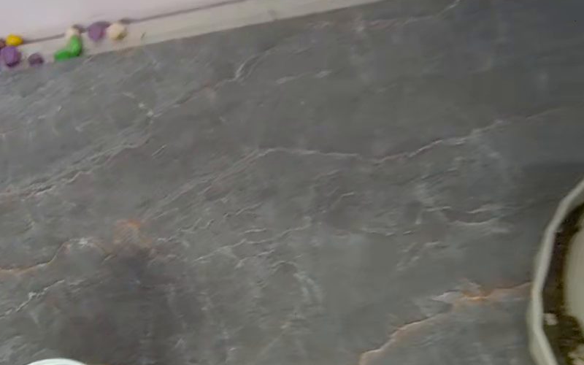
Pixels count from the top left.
How do the spot at (513, 344) and the spot at (325, 70) compare, which is closer to the camera? Reply in plain English. Comparing the spot at (513, 344) and the spot at (325, 70), the smaller distance from the camera belongs to the spot at (513, 344).
The spot at (269, 106) or the spot at (411, 348), which one's closer? Reply in plain English. Measured from the camera, the closer of the spot at (411, 348) and the spot at (269, 106) is the spot at (411, 348).
In this photo, does the spot at (455, 206) lie less than 60 cm from the point the shot was taken from? yes
Check whether the distance from the camera to the spot at (182, 236) is below 10 cm. no
What is the distance between the camera and the spot at (97, 277) in cm? Reply in plain English. The distance from the camera to the spot at (97, 277) is 24.4 cm.
Distance, the spot at (269, 106) to the spot at (97, 277) in cm? Reply in plain English. The 3D distance between the spot at (269, 106) and the spot at (97, 277) comes to 12.5 cm.
